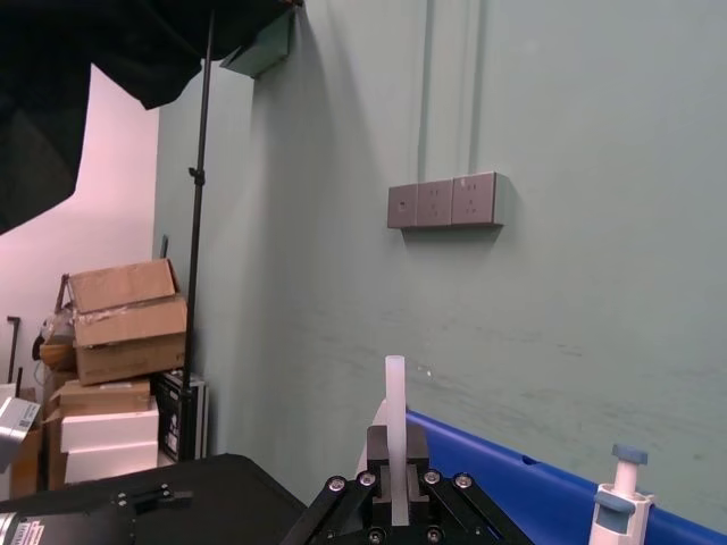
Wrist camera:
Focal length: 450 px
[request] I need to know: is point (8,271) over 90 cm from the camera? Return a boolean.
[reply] True
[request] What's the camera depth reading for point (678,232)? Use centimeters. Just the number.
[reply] 57.0
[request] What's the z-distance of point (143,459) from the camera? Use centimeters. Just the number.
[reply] 163.7
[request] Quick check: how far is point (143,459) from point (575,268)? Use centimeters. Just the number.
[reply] 164.2
